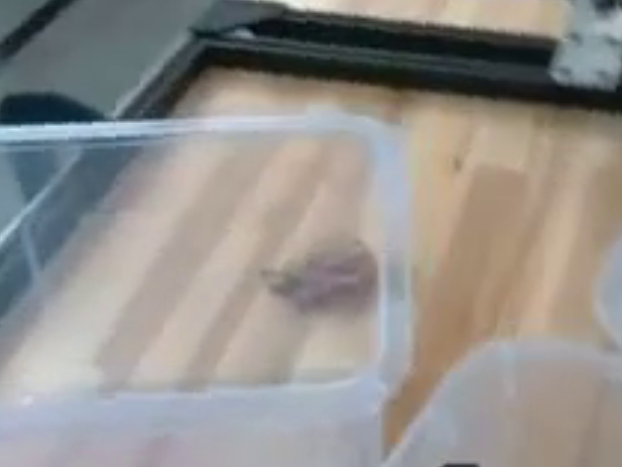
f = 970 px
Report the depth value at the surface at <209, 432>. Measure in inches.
14.4 in
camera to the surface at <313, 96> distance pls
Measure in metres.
0.791 m
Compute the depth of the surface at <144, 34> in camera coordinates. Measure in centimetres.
303.7 cm
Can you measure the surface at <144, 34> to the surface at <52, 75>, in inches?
11.9 in
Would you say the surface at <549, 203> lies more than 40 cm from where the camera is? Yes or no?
yes
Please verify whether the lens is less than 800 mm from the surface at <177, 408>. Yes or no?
yes
